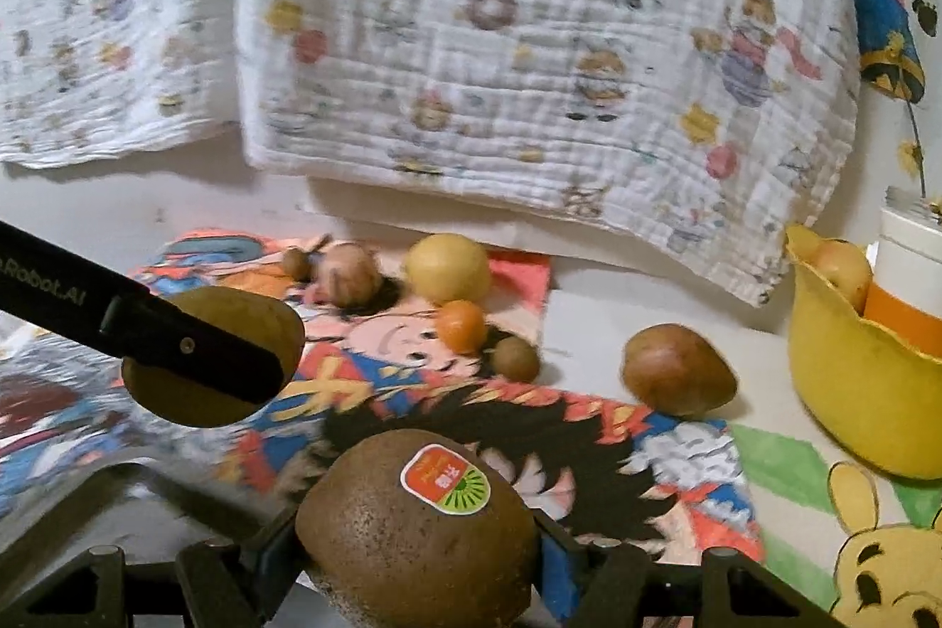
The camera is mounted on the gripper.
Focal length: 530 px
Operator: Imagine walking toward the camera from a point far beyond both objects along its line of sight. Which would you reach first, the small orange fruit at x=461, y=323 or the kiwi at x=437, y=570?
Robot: the small orange fruit
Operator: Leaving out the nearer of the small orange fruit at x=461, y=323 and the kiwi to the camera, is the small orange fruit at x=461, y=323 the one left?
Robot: yes
